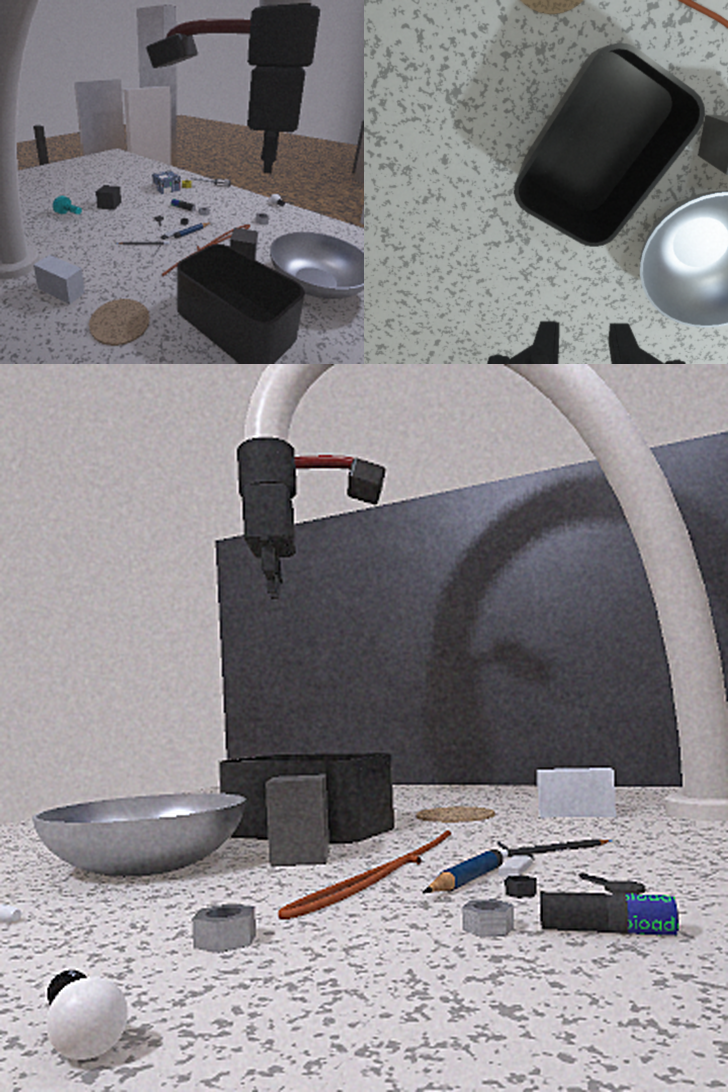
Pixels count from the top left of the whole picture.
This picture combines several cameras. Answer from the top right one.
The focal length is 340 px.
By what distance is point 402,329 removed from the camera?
49.1 cm

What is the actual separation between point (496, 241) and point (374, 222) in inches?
6.02

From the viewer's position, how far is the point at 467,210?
1.398 ft

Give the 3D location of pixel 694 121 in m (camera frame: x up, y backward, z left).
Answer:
(0.056, -0.306, -0.137)

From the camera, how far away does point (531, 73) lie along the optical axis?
369 mm

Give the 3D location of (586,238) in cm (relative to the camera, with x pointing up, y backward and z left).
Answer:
(-5.8, -34.7, -4.1)

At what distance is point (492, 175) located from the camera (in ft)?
1.345

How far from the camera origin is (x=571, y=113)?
379 mm

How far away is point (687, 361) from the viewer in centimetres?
49.6

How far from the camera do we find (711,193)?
13.94 inches

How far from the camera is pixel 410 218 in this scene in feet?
1.420

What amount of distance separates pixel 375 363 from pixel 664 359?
0.427m

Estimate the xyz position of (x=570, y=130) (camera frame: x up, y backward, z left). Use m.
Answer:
(0.058, -0.385, -0.029)

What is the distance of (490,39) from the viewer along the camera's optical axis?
0.360m
